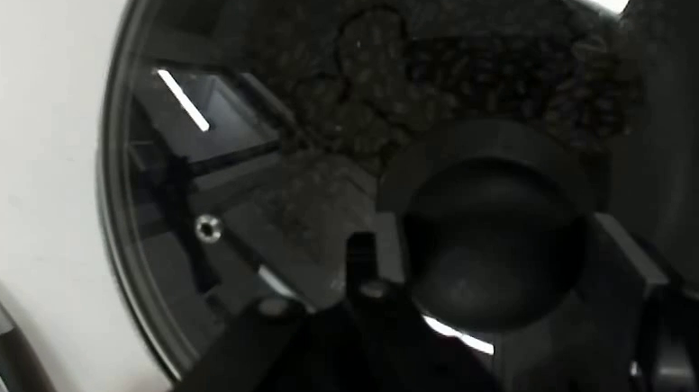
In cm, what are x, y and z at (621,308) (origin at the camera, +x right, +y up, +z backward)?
(5.8, -2.4, -14.0)

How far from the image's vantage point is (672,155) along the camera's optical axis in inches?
10.51

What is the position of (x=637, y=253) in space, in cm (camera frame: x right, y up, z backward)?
(6.2, -1.3, -14.2)

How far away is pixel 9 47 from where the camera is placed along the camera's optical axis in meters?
0.332

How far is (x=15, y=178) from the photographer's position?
0.349 m

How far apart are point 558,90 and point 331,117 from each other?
0.101 meters

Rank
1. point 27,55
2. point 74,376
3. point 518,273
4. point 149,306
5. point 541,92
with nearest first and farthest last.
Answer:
point 518,273, point 149,306, point 541,92, point 27,55, point 74,376

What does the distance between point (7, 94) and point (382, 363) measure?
30.3cm

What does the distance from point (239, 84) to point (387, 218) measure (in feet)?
0.504

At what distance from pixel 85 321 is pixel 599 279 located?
0.299m

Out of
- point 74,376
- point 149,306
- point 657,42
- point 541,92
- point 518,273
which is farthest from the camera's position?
point 74,376

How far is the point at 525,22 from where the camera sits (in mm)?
283

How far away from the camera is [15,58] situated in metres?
0.333

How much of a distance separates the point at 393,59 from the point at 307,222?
0.084 m

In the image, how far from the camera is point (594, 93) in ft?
0.921

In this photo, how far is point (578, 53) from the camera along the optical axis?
11.00 inches

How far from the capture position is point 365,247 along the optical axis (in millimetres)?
152

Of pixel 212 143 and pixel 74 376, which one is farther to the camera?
pixel 74 376

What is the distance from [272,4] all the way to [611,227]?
0.615 feet

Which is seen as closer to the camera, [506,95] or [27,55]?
[506,95]

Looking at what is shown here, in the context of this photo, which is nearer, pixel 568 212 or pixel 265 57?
pixel 568 212

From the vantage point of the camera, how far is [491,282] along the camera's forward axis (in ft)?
0.530

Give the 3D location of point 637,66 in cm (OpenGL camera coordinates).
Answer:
(12.0, 5.4, -27.2)
